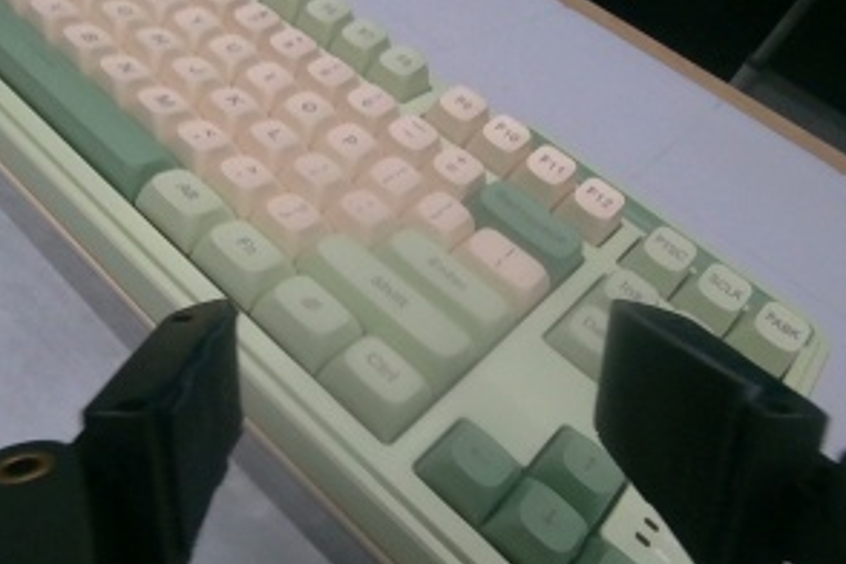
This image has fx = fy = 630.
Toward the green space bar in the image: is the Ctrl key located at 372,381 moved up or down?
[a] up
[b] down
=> [a] up
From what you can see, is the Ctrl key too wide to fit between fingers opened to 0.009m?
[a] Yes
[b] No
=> [a] Yes
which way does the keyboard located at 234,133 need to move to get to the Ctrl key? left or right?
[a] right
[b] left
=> [a] right
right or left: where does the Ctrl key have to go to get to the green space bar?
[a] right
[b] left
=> [b] left
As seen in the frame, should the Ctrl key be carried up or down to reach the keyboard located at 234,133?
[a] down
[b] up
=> [b] up
